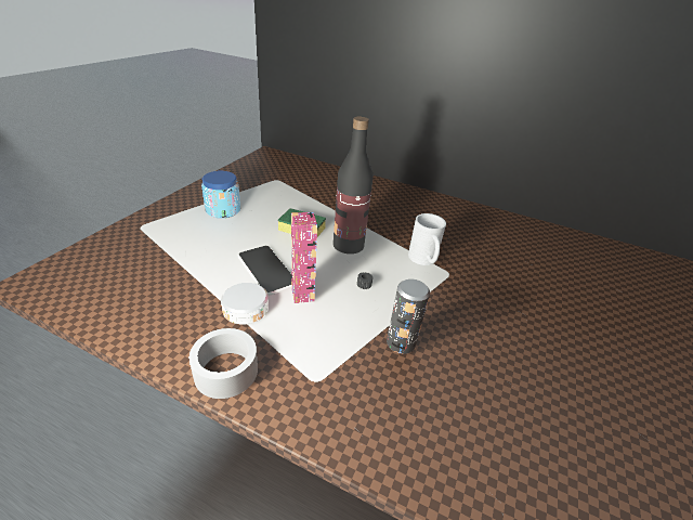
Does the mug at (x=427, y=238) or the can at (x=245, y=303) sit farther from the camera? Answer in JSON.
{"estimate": "mug"}

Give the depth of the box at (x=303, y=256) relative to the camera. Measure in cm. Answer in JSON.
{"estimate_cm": 70.9}

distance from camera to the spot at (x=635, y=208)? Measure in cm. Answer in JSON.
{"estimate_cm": 101.8}

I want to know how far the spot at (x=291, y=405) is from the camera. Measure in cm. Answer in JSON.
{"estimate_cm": 59.7}

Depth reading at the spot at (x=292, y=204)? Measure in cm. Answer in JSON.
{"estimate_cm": 109.1}

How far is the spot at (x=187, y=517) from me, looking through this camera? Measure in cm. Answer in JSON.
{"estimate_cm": 100.4}

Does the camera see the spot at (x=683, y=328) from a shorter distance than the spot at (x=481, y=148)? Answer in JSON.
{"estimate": true}

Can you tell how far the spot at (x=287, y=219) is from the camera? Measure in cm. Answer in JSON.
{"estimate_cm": 96.3}

